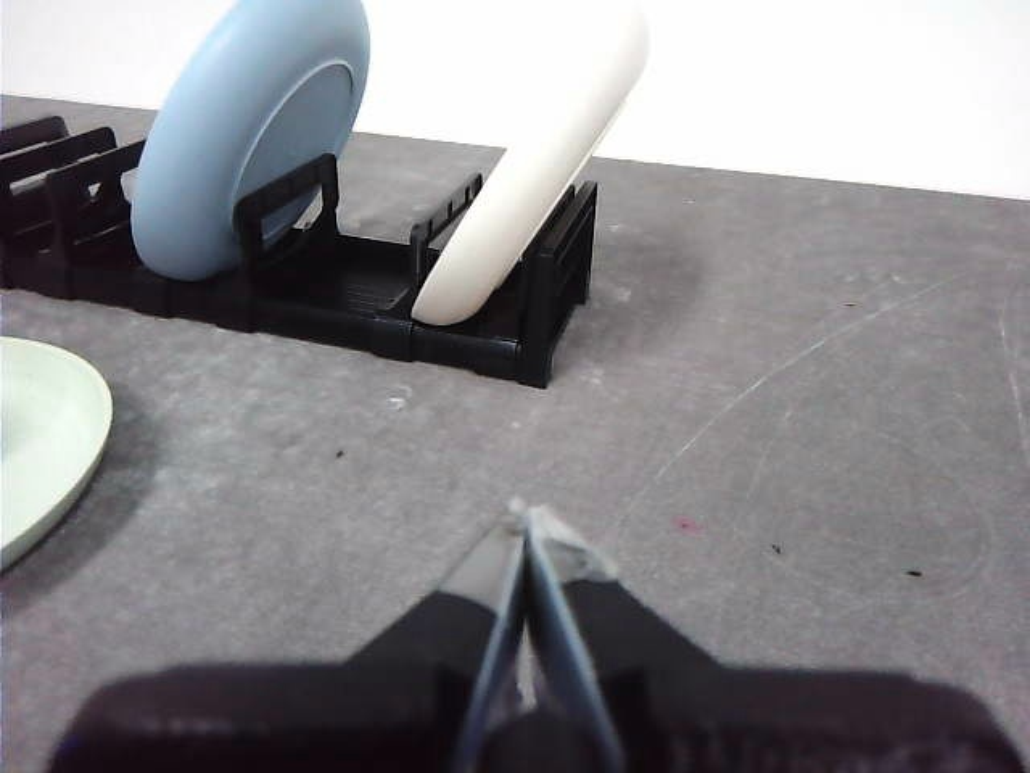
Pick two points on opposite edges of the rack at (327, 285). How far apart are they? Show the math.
Physical span ~ 10.4 cm
Edges: (279, 334), (299, 166)
Apparent span = sqrt((299 - 279)**2 + (334 - 166)**2) = 169 px
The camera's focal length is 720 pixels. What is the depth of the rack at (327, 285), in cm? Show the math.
Distance = focal length * physical span / apparent span = 720 * 10.4 / 169 = 44.3 cm
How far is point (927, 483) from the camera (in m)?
0.331
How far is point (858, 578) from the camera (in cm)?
28.2
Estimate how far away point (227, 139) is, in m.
0.344
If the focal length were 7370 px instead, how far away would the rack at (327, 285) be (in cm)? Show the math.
Distance = focal length * physical span / apparent span = 7370 * 10.4 / 169 = 453.5 cm
